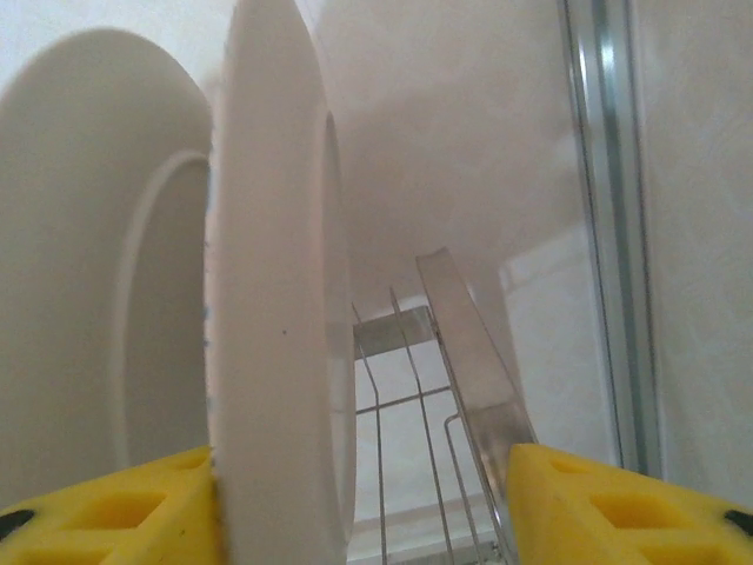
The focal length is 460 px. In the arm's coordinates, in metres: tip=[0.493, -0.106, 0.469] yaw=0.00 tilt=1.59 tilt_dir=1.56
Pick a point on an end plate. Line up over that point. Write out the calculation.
End plate: pixel (277, 294)
Spot straight below the gripper: (379, 465)
Error right in the picture ≈ -0.006 m
Error up in the picture ≈ 0.001 m
Picture right, in the arm's axes = (cos(yaw), sin(yaw)) = (cos(0.00), sin(0.00)) = (1.000, 0.000)
Picture up, in the arm's axes = (-sin(yaw), cos(yaw)) = (0.000, 1.000)
Move = error right × picture right + error up × picture up = -0.006 × (1.000, 0.000) + 0.001 × (0.000, 1.000) = (-0.006, 0.001) m
New position = tip + move = (0.493, -0.106) + (-0.006, 0.001) = (0.487, -0.105) m
Length of the move = √((-0.006)² + 0.001²) = 0.006 m
Lined up already (within 0.02 m)? 0.006 < 0.02, so yes
